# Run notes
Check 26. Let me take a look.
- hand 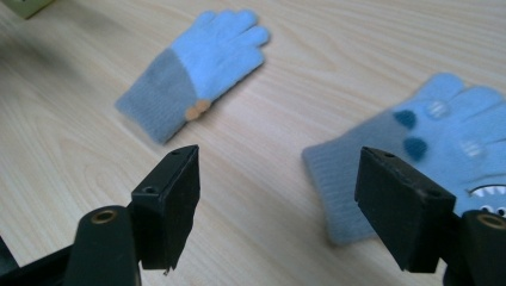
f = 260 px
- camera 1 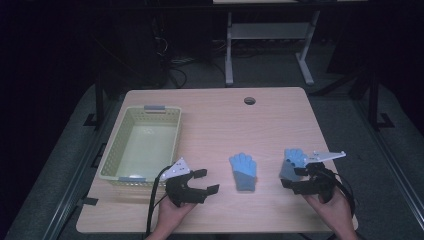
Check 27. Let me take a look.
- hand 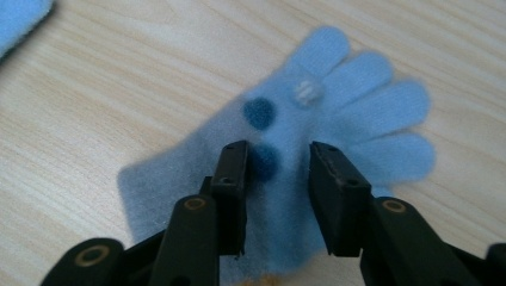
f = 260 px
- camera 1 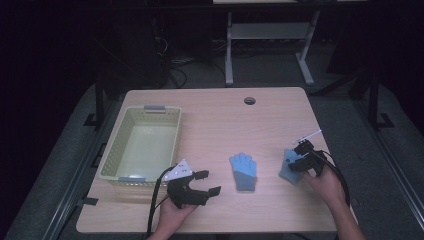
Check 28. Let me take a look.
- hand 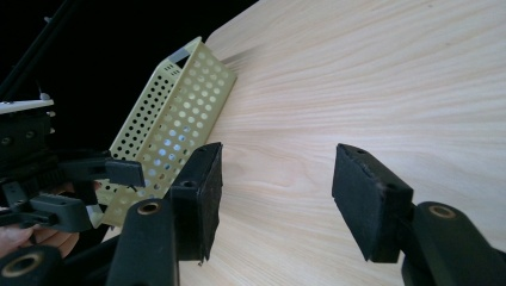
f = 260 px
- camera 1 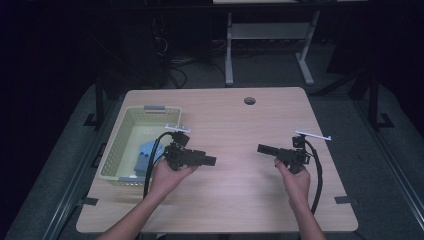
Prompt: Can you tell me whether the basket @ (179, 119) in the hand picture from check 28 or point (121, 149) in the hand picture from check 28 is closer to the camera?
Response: The basket @ (179, 119) in the hand picture from check 28

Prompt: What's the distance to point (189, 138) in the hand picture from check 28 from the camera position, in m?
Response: About 0.375 m

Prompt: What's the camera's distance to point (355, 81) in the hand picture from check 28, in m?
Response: About 0.229 m

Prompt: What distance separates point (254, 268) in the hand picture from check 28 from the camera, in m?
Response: About 0.214 m

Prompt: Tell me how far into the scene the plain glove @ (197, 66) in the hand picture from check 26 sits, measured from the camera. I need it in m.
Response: About 0.201 m

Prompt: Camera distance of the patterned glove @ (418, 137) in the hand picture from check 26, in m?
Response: About 0.144 m

